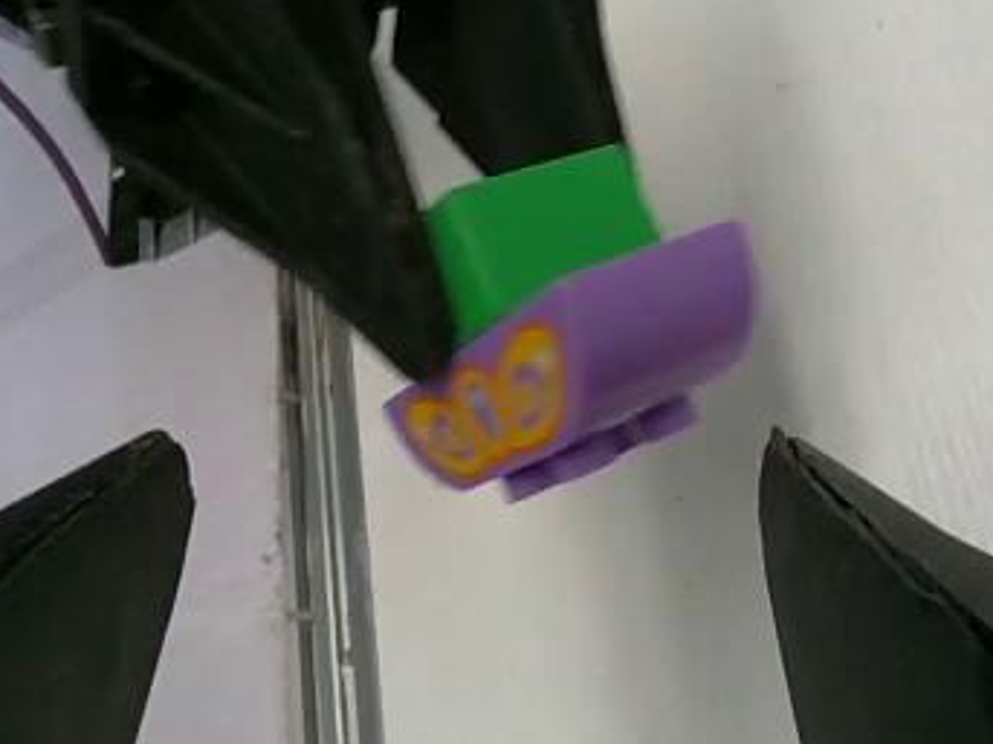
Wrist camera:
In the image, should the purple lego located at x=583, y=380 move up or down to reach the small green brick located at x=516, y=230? Up
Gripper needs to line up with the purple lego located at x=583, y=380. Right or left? Right
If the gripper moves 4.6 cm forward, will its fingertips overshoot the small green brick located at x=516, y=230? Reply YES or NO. YES
